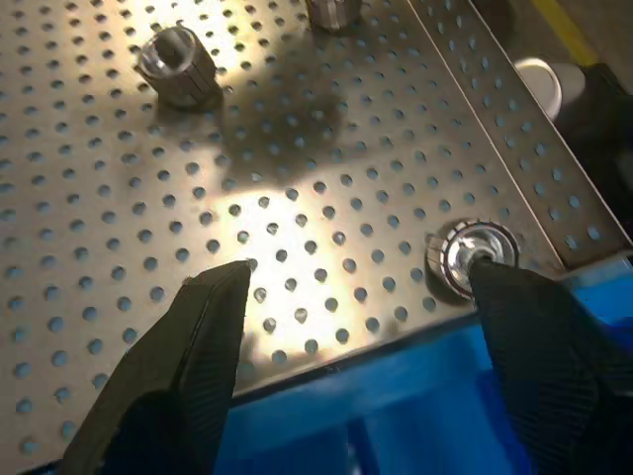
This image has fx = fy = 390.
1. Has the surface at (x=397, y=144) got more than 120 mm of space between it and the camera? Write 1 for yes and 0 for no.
1
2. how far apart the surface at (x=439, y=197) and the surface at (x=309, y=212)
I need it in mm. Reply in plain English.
It comes to 68 mm.
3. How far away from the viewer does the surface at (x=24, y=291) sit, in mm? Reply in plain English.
173 mm or so.
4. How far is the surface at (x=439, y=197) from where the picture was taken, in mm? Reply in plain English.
It's 197 mm away.
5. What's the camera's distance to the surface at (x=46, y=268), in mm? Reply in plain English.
Looks like 177 mm.
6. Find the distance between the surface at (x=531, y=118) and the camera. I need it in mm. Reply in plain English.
It's about 204 mm away.
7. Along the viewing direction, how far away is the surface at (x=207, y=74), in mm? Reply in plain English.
203 mm from the camera.
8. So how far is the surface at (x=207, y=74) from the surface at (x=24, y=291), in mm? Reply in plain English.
It's about 138 mm.
